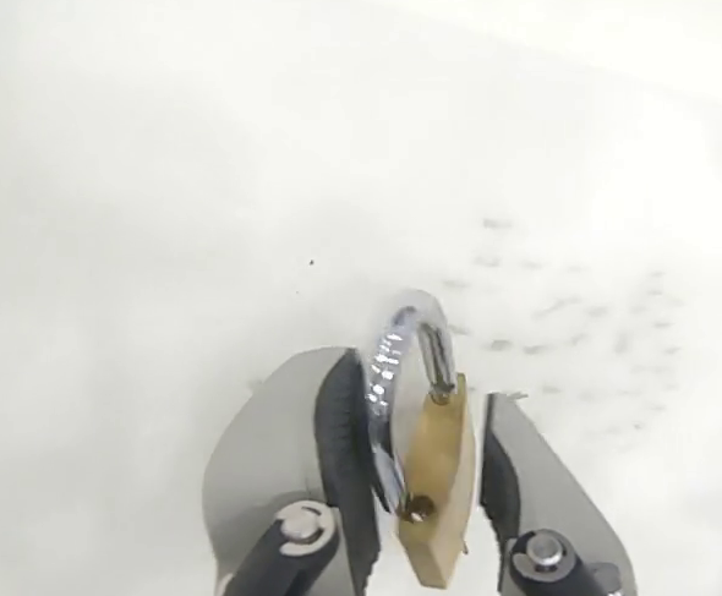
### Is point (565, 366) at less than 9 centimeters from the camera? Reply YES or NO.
NO.

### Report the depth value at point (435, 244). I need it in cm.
16 centimeters.

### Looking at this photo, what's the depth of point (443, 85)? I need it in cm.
15 centimeters.

